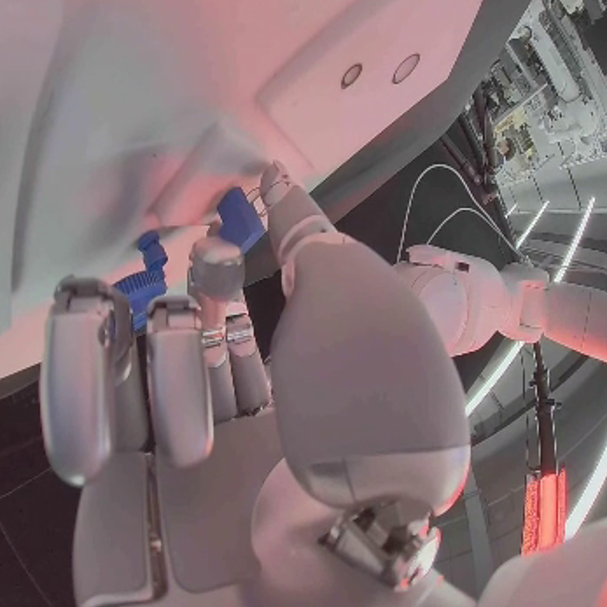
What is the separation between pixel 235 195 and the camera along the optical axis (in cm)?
11.8

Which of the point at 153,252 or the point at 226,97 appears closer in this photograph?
the point at 226,97

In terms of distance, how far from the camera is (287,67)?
0.074 m

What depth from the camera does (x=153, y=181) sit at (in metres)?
0.081

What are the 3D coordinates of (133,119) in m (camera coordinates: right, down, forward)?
(-0.052, -0.045, 0.052)

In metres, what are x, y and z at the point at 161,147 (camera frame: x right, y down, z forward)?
(-0.053, -0.047, 0.070)

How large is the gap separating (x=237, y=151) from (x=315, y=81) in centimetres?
4.4

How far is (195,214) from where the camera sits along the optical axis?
11.5cm

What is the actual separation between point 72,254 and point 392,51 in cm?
17.7

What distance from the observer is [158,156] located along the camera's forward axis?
0.238 feet

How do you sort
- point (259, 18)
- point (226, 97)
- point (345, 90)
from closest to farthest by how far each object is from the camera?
1. point (259, 18)
2. point (226, 97)
3. point (345, 90)

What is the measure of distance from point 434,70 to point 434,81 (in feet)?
0.089

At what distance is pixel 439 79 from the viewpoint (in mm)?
164

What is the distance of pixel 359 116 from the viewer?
0.136 m

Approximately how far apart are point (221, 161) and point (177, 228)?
57 millimetres

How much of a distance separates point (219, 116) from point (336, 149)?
11.1 centimetres

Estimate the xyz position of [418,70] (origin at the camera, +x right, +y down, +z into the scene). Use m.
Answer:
(0.086, -0.126, 0.122)

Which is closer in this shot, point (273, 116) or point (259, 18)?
point (259, 18)

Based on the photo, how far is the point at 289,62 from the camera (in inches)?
2.89

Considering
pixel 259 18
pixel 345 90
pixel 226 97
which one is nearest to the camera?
pixel 259 18

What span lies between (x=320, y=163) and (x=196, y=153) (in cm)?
10.9

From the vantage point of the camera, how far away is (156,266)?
4.50 inches

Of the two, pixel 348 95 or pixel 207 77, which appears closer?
pixel 207 77
